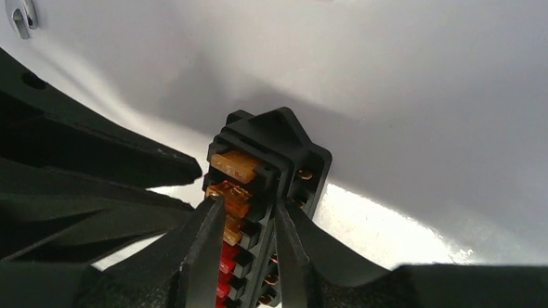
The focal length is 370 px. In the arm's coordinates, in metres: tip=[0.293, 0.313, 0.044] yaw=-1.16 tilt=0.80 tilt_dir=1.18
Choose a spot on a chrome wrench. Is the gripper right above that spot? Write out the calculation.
Chrome wrench: at (21, 13)
Going straight down, the gripper lands at: (242, 204)
Error right in the picture ≈ -0.230 m
Error up in the picture ≈ 0.082 m
Picture right, in the arm's axes = (cos(yaw), sin(yaw)) = (cos(-1.16), sin(-1.16)) = (0.399, -0.917)
Picture up, in the arm's axes = (-sin(yaw), cos(yaw)) = (0.917, 0.399)
Move = error right * picture right + error up * picture up = -0.230 * (0.399, -0.917) + 0.082 * (0.917, 0.399) = (-0.017, 0.244) m
Target = tip + move = (0.293, 0.313) + (-0.017, 0.244) = (0.276, 0.557) m
Distance to move = sqrt((-0.017)^2 + 0.244^2) = 0.245 m
Lined up (within 0.02 m)? 0.245 >= 0.02, so no
